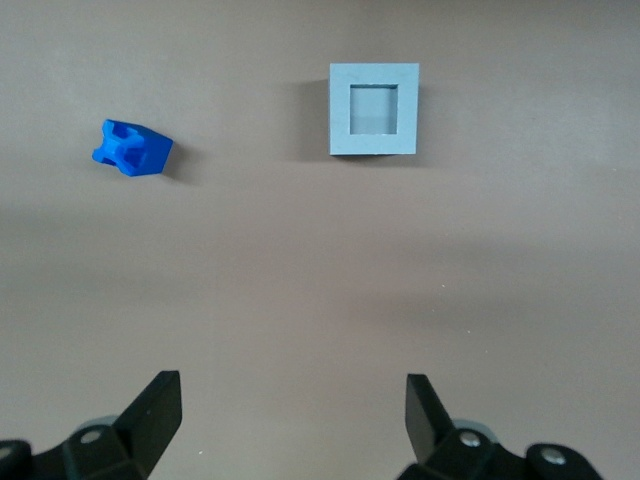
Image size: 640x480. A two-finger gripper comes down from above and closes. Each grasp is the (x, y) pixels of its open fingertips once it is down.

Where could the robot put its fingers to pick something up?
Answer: [[96, 116], [160, 175]]

